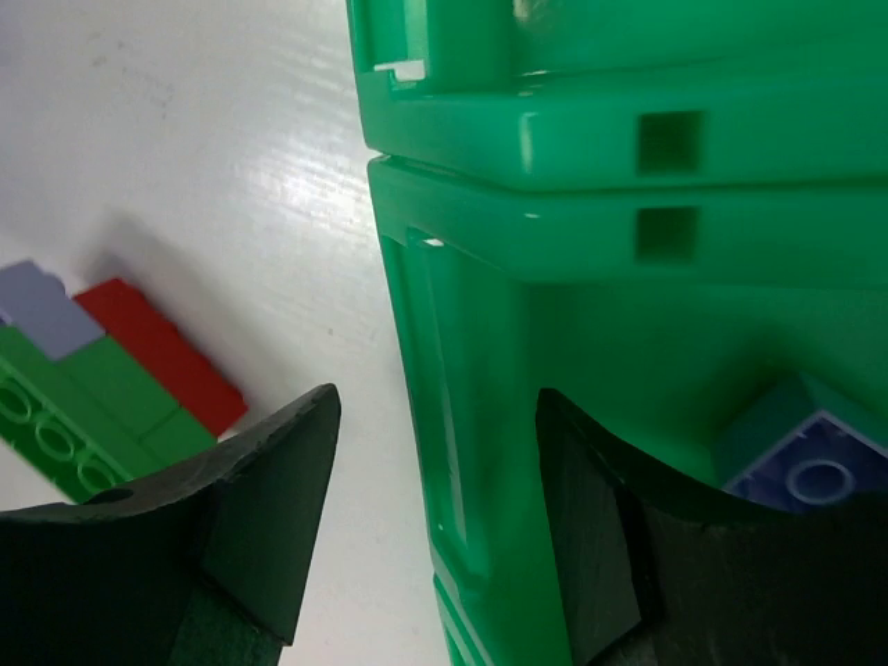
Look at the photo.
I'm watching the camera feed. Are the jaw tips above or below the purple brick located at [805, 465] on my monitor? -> above
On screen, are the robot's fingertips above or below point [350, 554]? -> above
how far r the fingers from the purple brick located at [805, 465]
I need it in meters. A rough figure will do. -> 0.09
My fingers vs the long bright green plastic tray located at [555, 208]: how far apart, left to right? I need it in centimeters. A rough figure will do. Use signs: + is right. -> +2
